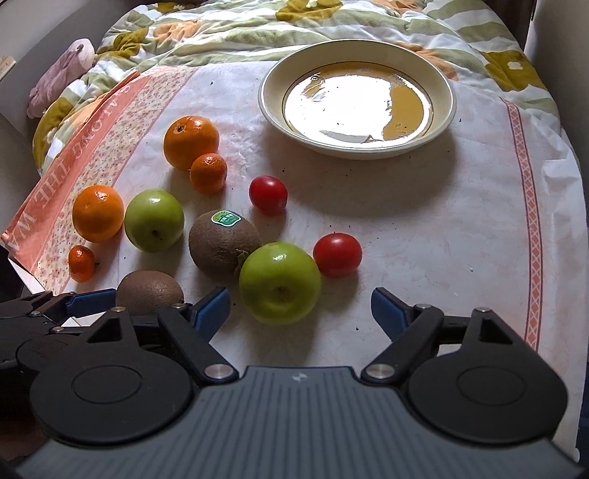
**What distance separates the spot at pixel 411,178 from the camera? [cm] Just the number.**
22.4

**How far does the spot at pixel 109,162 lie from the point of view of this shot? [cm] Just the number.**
31.0

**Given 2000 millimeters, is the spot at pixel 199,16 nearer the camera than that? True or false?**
true

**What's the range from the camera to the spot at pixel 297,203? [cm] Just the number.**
23.1

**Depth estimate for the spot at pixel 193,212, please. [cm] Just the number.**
24.5

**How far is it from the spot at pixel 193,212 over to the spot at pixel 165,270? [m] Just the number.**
0.060

